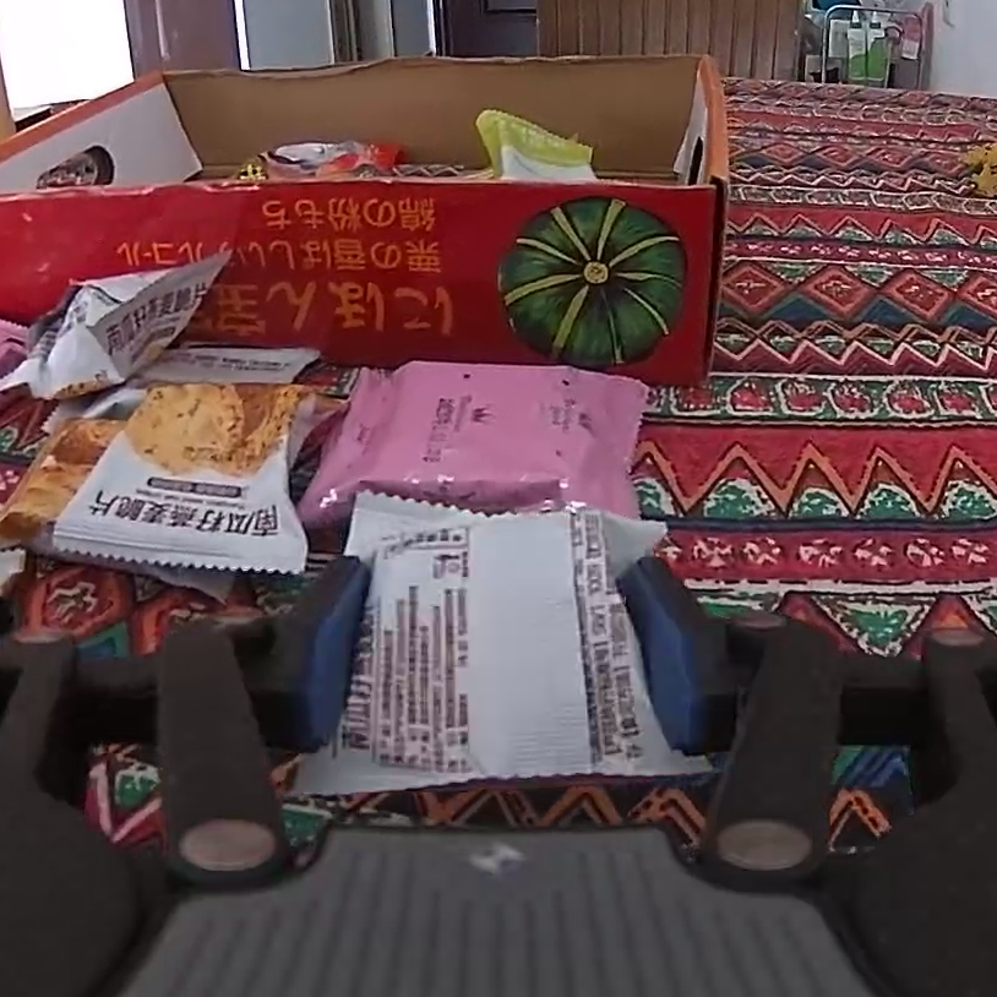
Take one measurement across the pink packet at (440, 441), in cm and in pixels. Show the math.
Real size: about 8.5 cm
Opposite edges: (330, 444), (637, 438)
Size in pixels = sqrt((637 - 330)^2 + (444 - 438)^2) = 307 px
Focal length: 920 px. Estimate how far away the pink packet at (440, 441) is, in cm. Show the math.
Depth = focal length * real size / size in pixels = 920 * 8.5 / 307 = 25.5 cm
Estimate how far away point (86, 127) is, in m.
0.44
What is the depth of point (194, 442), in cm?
23.6
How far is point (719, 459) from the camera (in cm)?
25.9
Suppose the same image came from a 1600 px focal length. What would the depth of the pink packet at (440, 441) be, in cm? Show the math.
Depth = focal length * real size / size in pixels = 1600 * 8.5 / 307 = 44.3 cm
